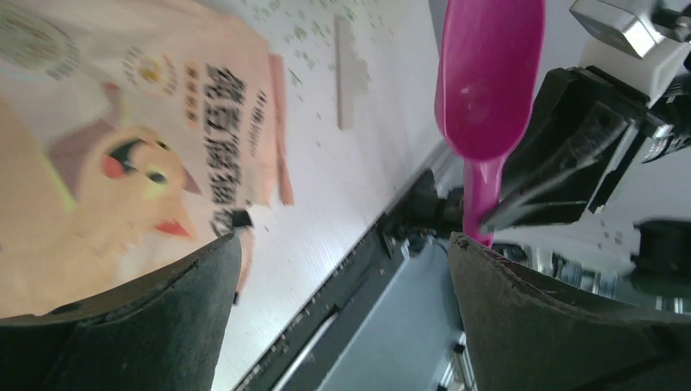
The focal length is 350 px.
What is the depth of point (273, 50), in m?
0.40
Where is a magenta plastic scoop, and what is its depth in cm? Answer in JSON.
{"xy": [493, 28], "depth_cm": 19.3}
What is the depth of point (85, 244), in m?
0.22
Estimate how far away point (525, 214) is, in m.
0.27
